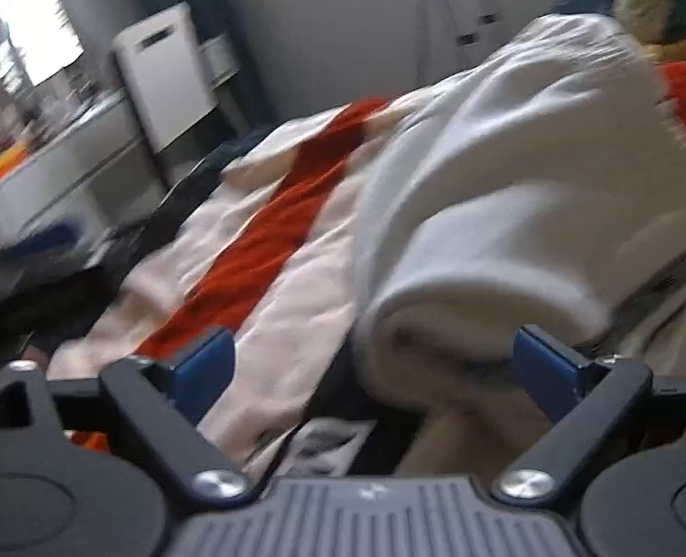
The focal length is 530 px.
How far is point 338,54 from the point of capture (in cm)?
185.1

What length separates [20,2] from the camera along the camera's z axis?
4.905ft

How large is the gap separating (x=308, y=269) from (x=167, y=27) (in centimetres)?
126.4

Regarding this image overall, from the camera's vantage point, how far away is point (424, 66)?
1692mm

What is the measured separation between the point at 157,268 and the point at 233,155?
32.0 centimetres

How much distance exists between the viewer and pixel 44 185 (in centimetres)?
126.9

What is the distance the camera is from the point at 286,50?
193.0cm

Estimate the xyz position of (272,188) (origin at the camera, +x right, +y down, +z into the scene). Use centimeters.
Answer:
(-9.4, -11.9, 69.1)

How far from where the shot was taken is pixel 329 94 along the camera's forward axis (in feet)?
6.448

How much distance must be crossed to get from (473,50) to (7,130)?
5.237ft

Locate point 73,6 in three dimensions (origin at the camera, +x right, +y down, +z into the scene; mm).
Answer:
(-1106, -1044, 1697)

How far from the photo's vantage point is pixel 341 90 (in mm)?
1933

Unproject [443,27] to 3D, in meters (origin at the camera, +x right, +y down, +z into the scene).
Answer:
(0.327, -0.826, 1.576)

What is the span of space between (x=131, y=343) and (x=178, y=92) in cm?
119.2

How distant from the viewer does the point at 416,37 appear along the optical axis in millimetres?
1683

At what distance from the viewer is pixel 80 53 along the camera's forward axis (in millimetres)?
1745
